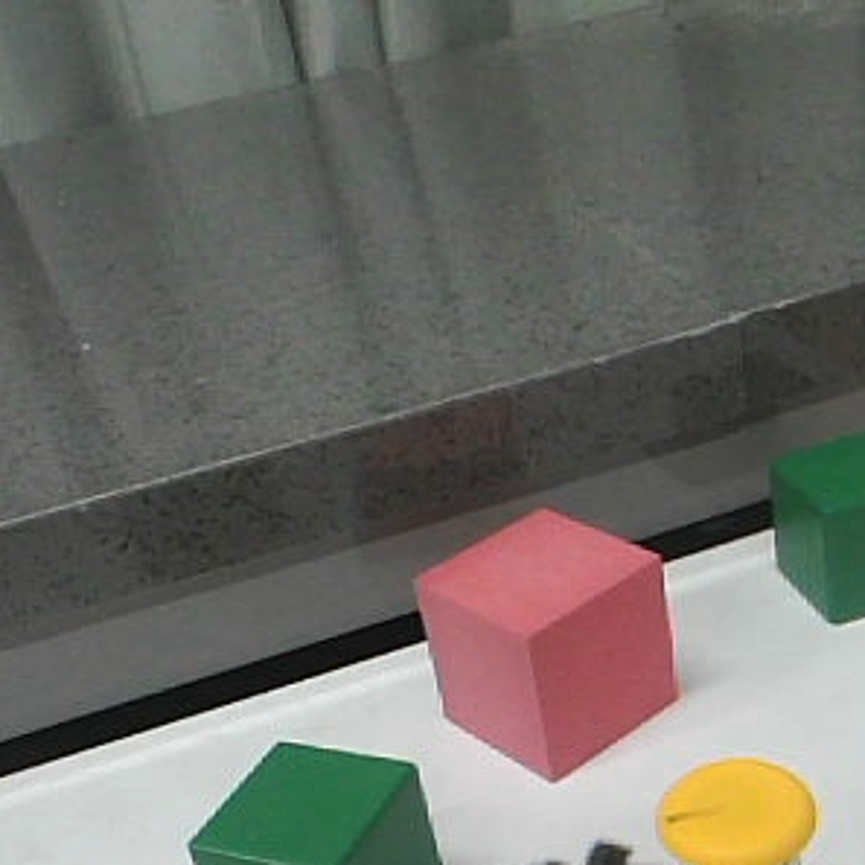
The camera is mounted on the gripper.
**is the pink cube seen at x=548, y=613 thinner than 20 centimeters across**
yes

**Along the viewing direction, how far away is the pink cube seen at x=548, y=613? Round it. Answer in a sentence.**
The camera depth at the pink cube seen at x=548, y=613 is 45 centimeters.

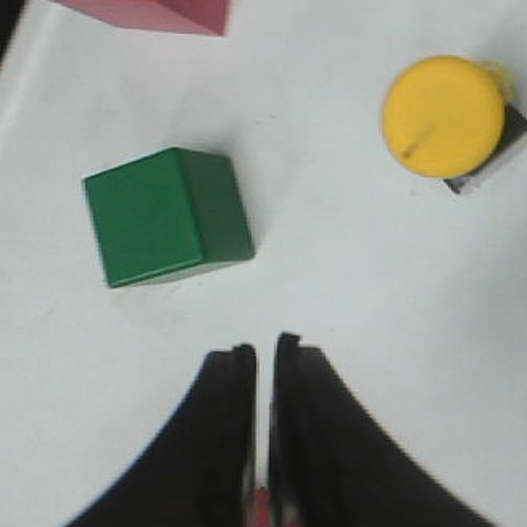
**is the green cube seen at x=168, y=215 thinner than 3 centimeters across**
no

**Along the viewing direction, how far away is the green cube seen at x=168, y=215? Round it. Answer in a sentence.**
The camera depth at the green cube seen at x=168, y=215 is 32 centimeters.

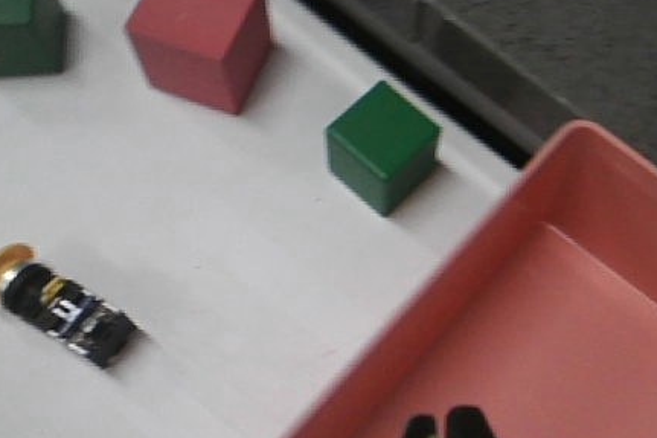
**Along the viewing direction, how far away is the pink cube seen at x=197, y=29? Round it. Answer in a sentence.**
The camera depth at the pink cube seen at x=197, y=29 is 42 centimeters.

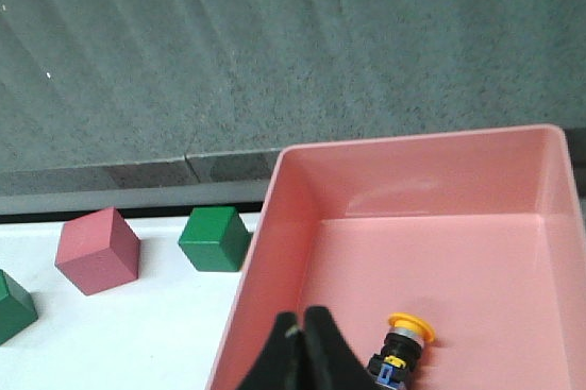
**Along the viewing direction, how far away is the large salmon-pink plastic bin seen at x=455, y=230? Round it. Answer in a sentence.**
The camera depth at the large salmon-pink plastic bin seen at x=455, y=230 is 49 centimeters.

